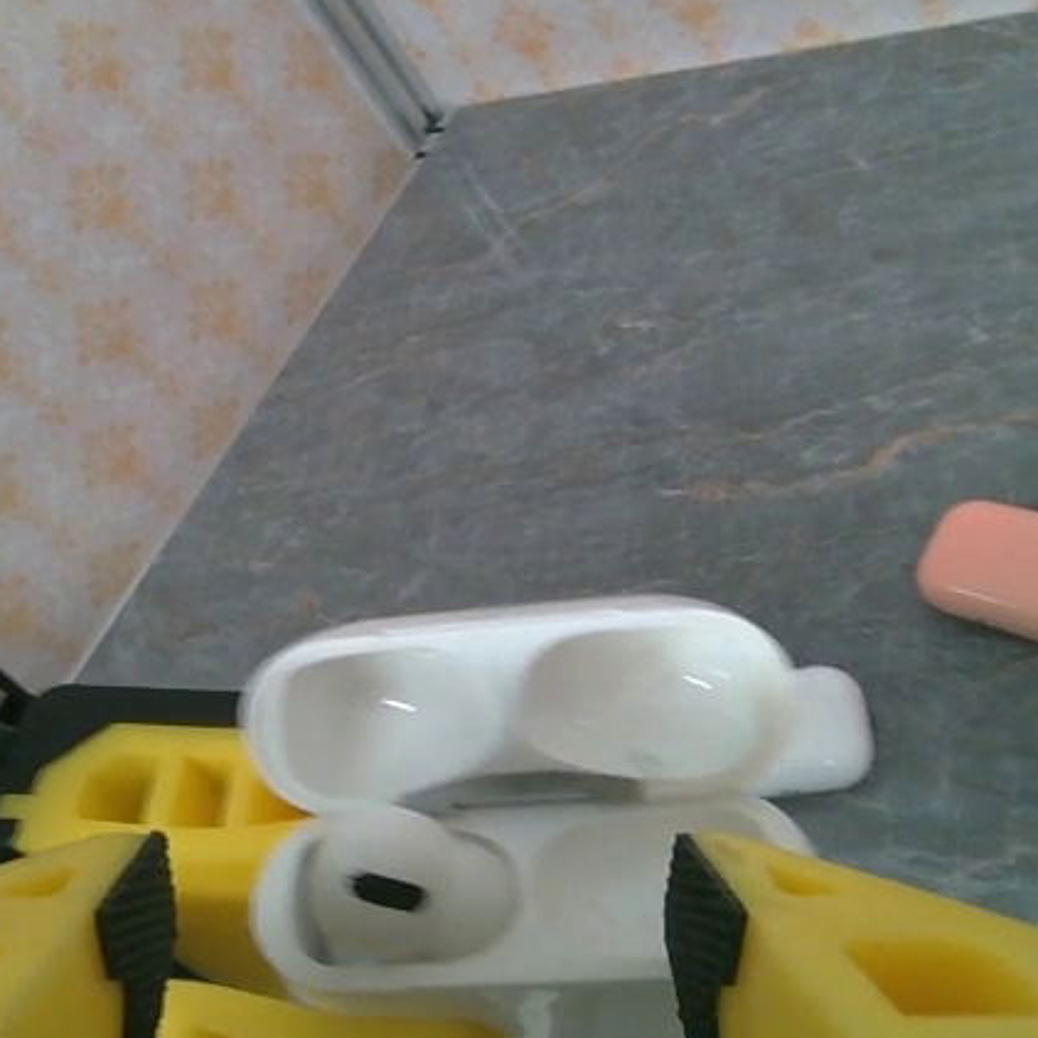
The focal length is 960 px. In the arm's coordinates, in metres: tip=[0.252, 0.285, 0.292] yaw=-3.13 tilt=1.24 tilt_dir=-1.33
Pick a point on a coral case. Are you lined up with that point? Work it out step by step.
Coral case: pixel (1022, 569)
Spot straight below the gripper: (463, 901)
Error right in the image ≈ 0.079 m
Error up in the image ≈ 0.166 m
Image right, in the arm's axes = (cos(yaw), sin(yaw)) = (cos(-3.13), sin(-3.13)) = (-1.000, -0.012)
Image up, in the arm's axes = (-sin(yaw), cos(yaw)) = (0.012, -1.000)
Move = error right × image right + error up × image up = 0.079 × (-1.000, -0.012) + 0.166 × (0.012, -1.000) = (-0.077, -0.167) m
Goal = tip + move = (0.252, 0.285) + (-0.077, -0.167) = (0.175, 0.118) m
Distance to move = √((-0.077)² + (-0.167)²) = 0.184 m
Lined up (within 0.02 m)? 0.184 ≥ 0.02, so no
